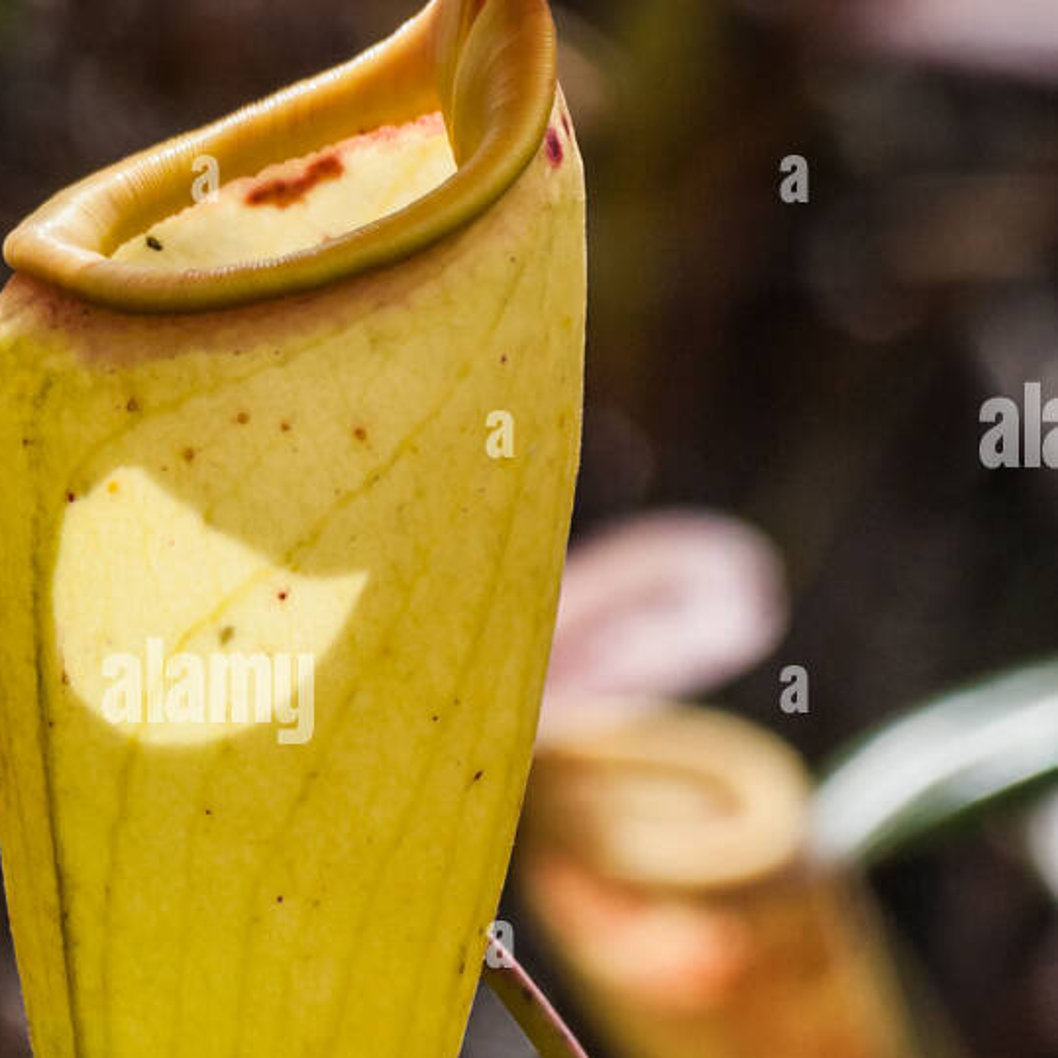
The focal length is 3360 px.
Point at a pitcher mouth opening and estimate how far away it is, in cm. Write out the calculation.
Location: (317, 165)
Opposite edges: (38, 279), (552, 55)
Span in pixels = √((552 - 38)² + (279 - 55)²) = 561 px
Physical span ≈ 4.1 cm
Depth = focal length · physical span / span in pixels = 3360 · 4.1 / 561 = 24.6 cm
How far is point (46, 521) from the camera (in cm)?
22.5
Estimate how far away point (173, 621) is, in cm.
22.5
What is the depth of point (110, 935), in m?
0.229
